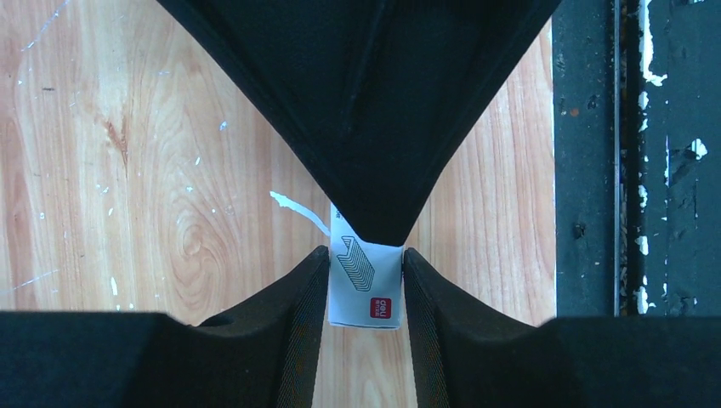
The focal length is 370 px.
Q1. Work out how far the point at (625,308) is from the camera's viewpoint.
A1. The camera is 163 mm from the point at (625,308).

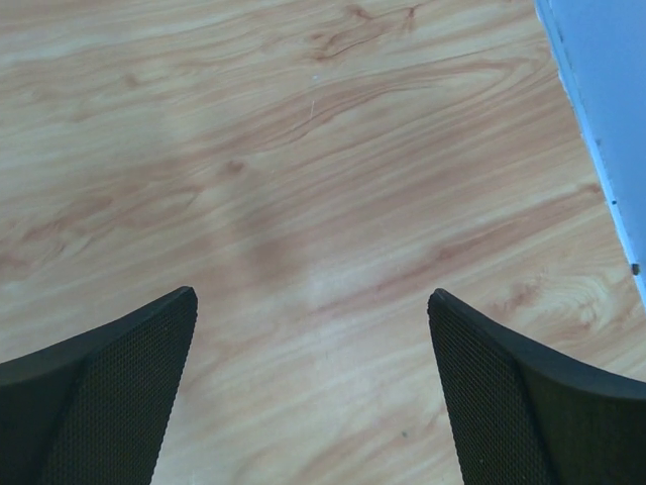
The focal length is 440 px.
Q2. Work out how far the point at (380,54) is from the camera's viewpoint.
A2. The camera is 306 mm from the point at (380,54).

